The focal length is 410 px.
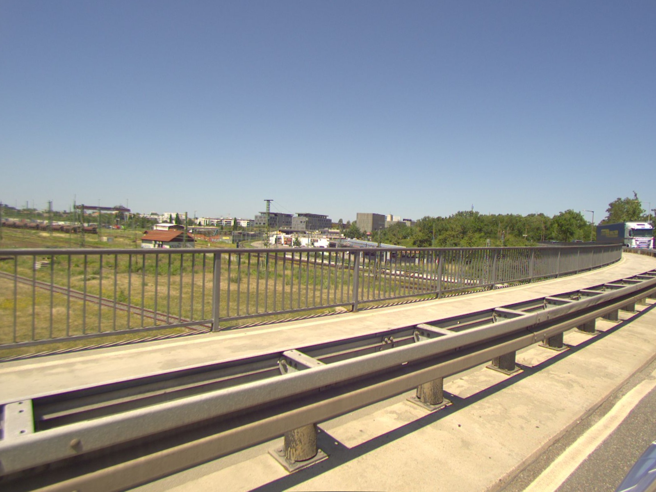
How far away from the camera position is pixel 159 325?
3782cm

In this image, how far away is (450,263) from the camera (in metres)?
8.26

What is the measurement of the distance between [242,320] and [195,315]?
553cm

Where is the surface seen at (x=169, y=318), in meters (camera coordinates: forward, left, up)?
(42.44, 16.22, -7.16)

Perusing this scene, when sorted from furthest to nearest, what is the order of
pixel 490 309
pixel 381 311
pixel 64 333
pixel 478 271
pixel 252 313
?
pixel 381 311
pixel 252 313
pixel 64 333
pixel 478 271
pixel 490 309

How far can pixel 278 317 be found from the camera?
42.0 metres

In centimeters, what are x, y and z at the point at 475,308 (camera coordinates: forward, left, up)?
(711, -260, -105)

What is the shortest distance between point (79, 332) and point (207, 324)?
10.7m

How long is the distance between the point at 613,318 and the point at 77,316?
44558 mm

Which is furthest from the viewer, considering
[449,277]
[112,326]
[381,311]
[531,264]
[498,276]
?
[381,311]

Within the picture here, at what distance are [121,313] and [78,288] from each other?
19023mm

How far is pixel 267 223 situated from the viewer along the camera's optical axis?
76674 mm

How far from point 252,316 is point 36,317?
777 inches

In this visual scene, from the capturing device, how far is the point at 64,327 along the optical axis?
116 feet

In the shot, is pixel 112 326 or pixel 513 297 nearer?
pixel 513 297

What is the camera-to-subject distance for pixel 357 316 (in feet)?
145

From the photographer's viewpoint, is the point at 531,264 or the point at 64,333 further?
the point at 64,333

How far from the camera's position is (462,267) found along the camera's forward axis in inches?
332

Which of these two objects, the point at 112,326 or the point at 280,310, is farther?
the point at 280,310

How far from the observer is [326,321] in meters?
41.3

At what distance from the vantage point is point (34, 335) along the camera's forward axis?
110ft

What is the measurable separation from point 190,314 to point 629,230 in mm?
57601

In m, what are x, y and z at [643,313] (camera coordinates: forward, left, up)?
(7.45, -5.89, -1.21)
